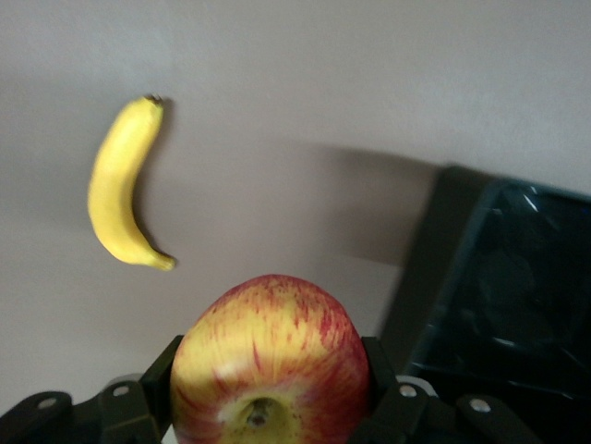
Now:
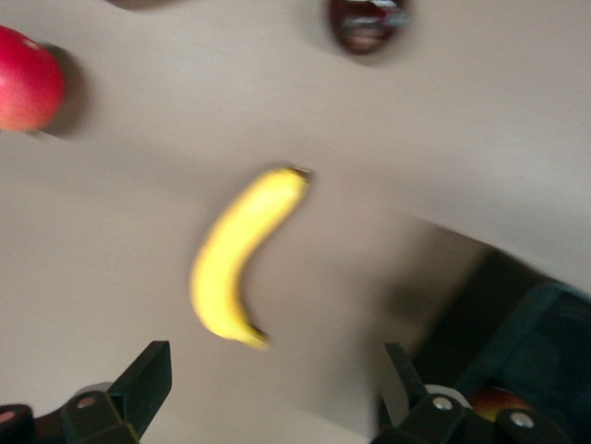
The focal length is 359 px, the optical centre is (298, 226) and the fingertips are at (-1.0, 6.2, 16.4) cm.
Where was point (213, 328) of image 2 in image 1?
[122, 257]
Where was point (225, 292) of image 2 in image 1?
[118, 219]
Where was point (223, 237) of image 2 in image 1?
[101, 167]
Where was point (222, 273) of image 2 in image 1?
[109, 201]
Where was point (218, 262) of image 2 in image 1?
[103, 191]
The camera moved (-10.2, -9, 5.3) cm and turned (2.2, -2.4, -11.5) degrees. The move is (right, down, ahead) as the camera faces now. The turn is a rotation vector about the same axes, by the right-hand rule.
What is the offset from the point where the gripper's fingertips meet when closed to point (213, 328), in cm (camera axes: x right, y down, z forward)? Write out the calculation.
Match in image 1: (122, 257)
Lens distortion: small
With the camera's turn undone = (122, 257) rotated by (-2.2, 2.4, 11.5) degrees = (136, 236)
Disparity in y = 236 - 328 = -92 px
Pixels from centre = 236 - 226 = 10 px
Depth = (focal length · move down - pixels from centre · move ahead) / disparity = (359 · (-9) - 10 · 5.3) / (-92) = (-3231 - 53) / (-92) = -3284 / (-92) = 35.7 cm
Right of the camera ≈ -8.5 cm
Down from the camera ≈ 10.3 cm
From the fingertips = (right, down, depth) - fingertips = (-8.5, 10.3, 35.7) - (-1.0, 6.2, 16.4) = (-7.5, 4.1, 19.3) cm
Between the fingers? no
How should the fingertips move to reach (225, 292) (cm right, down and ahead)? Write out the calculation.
Match in image 1: (118, 219)
Lens distortion: small
With the camera's turn undone = (118, 219) rotated by (-2.2, 2.4, 11.5) degrees = (140, 199)
Disparity in y = 199 - 292 = -93 px
Pixels from centre = 199 - 226 = -27 px
Depth = (focal length · move down - pixels from centre · move ahead) / disparity = (359 · (-9) - (-27) · 5.3) / (-93) = (-3231 - (-143.1)) / (-93) = -3087.9 / (-93) = 33.2 cm
Right of the camera = (x - centre x) · depth / focal length = (225 - 298) · 33.2 / 359 = -6.8 cm
Down from the camera = (y - centre y) · depth / focal length = (292 - 226) · 33.2 / 359 = 6.1 cm
From the fingertips = (right, down, depth) - fingertips = (-6.8, 6.1, 33.2) - (-1.0, 6.2, 16.4) = (-5.8, -0.1, 16.8) cm
Between the fingers? no
